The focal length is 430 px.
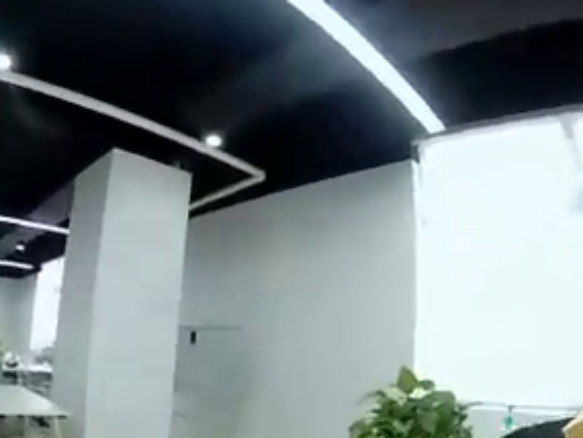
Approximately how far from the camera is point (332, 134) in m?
3.274

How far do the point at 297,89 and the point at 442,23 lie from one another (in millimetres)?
1065

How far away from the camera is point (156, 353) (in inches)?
110.45

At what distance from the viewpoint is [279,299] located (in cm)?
340.6

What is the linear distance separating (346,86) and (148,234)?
5.590 ft

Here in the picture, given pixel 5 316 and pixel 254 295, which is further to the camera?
pixel 5 316

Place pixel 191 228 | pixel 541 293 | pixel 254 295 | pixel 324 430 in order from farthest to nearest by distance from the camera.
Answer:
1. pixel 191 228
2. pixel 254 295
3. pixel 324 430
4. pixel 541 293

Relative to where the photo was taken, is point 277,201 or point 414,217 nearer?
point 414,217

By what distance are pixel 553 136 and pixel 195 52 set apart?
2.277 metres

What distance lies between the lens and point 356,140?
333.0 centimetres

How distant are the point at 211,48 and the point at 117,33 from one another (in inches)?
21.78

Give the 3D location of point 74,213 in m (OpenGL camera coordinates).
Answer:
(-1.674, 0.093, -3.090)

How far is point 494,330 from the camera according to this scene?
7.737ft

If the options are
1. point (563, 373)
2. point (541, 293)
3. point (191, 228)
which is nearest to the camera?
point (563, 373)

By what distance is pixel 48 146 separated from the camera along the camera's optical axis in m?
3.291

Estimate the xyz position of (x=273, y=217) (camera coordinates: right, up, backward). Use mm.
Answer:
(-156, 8, -3725)

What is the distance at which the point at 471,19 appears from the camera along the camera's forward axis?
2.087 meters

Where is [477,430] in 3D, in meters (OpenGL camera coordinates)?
(1.140, -1.149, -2.144)

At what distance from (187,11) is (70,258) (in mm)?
1981

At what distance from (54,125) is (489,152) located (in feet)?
10.503

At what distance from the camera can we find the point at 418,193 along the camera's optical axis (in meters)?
2.942

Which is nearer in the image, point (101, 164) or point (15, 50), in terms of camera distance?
point (15, 50)

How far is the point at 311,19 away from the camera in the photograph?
174.9 cm
